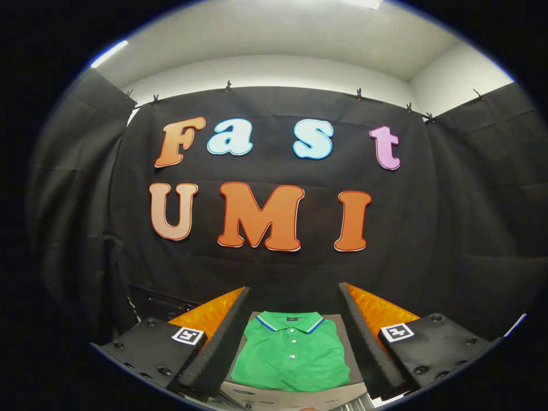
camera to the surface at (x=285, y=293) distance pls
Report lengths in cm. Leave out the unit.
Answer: 80.2
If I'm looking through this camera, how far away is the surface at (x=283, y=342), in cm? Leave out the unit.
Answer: 31.4
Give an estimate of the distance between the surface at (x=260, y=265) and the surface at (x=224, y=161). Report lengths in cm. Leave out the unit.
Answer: 60.3
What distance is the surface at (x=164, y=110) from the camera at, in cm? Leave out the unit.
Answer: 97.8
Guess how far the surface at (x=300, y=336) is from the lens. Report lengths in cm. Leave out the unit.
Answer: 33.8
